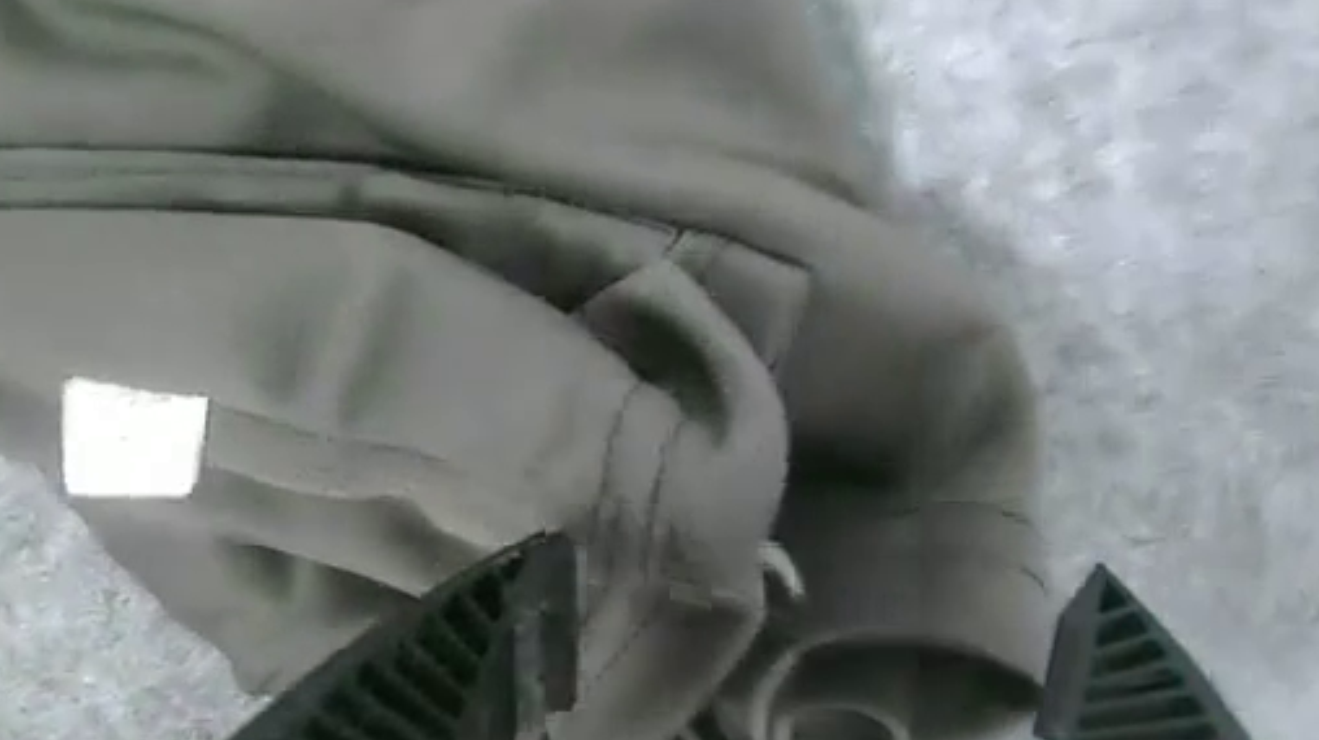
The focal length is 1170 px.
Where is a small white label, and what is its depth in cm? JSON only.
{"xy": [136, 440], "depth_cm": 15.6}
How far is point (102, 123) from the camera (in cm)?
14.7
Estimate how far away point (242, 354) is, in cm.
14.4
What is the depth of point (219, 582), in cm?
17.4
